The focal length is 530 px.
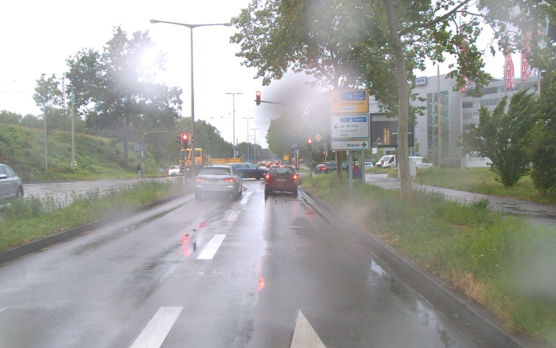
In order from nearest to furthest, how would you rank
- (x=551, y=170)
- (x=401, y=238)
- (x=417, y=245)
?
1. (x=417, y=245)
2. (x=401, y=238)
3. (x=551, y=170)

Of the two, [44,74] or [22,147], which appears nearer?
[44,74]

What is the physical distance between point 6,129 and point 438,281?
216 feet

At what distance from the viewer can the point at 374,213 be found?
42.8ft

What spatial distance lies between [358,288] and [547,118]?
11832 mm

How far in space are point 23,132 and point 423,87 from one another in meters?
56.0

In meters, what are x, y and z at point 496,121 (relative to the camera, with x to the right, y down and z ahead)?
(10.32, -2.36, 24.97)

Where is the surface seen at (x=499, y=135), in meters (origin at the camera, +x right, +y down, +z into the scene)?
(10.89, -1.82, 26.03)

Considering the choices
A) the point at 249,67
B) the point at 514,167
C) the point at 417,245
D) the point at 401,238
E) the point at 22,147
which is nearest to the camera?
the point at 417,245

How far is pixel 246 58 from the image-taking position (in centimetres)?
2830

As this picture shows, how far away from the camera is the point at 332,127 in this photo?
88.1ft

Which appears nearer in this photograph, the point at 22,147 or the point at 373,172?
the point at 373,172

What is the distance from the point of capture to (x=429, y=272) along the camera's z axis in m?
6.99

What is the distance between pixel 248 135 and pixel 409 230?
16873mm

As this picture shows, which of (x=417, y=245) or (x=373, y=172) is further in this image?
(x=373, y=172)

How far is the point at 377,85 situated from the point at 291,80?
4.30 metres

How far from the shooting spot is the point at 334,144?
26.9 meters

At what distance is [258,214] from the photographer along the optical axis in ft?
88.6

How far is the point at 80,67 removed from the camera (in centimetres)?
7891

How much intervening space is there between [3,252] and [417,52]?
21864 mm

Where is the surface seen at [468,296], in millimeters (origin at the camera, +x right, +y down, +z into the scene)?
(2023, 1242, 5656)

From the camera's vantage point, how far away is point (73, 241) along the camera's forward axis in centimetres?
1047

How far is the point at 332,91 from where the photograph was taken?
1055 inches
